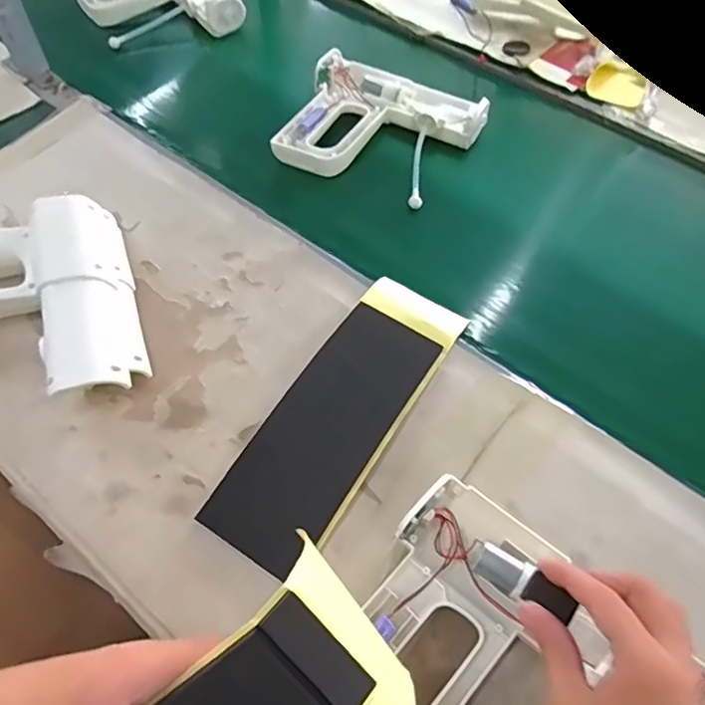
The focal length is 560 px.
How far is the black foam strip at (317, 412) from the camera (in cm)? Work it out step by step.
Edge pixels: (425, 297), (243, 552)
Physical span ≈ 26.8 cm
Span in pixels = √((425 - 243)² + (552 - 297)²) = 313 px
Distance = focal length · physical span / span in pixels = 560 · 26.8 / 313 = 47.9 cm
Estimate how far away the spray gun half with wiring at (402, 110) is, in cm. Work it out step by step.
Edge pixels: (314, 74), (481, 132)
Physical span ≈ 21.0 cm
Span in pixels = √((481 - 314)² + (132 - 74)²) = 177 px
Distance = focal length · physical span / span in pixels = 560 · 21.0 / 177 = 66.4 cm
